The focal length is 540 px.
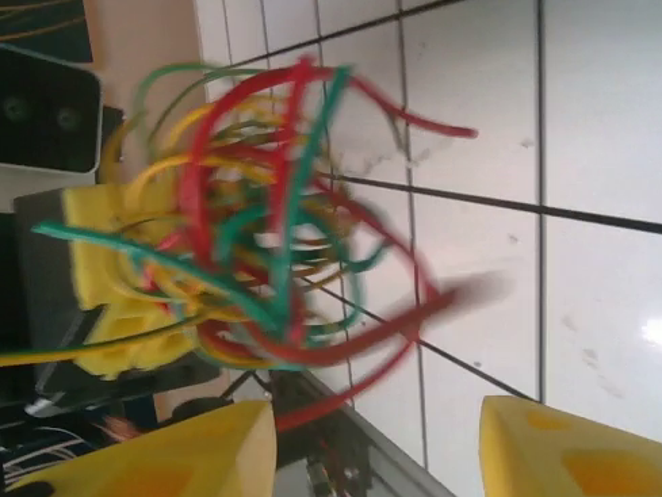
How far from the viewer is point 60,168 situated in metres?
0.207

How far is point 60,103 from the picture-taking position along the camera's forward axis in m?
0.206

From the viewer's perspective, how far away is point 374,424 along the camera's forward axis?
1.413 ft

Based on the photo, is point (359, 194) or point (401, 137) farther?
point (359, 194)

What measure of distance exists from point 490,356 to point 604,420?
70 millimetres

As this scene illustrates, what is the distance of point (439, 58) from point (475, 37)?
1.15 inches

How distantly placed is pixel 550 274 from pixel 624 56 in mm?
98

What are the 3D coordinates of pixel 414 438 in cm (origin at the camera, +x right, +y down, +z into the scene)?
(6.0, 13.4, 37.9)

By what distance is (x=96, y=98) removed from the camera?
21.6 cm

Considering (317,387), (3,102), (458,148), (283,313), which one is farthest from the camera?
(317,387)

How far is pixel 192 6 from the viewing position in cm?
62.8

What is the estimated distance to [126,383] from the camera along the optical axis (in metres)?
0.176

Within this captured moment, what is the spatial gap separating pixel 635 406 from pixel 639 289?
0.168ft

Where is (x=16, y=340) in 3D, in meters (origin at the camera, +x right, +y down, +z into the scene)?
(-0.099, 0.029, 0.175)

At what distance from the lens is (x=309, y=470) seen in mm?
526

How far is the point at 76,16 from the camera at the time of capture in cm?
64.5

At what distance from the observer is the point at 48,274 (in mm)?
153

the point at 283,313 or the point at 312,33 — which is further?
the point at 312,33

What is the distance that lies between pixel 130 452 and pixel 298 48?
0.387 metres

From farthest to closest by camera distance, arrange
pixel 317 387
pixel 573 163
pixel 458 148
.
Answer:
1. pixel 317 387
2. pixel 458 148
3. pixel 573 163

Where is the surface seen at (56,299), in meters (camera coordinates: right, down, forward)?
(-0.074, 0.014, 0.150)

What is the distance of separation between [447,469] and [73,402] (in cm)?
26.0

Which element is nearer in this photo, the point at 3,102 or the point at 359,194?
the point at 3,102
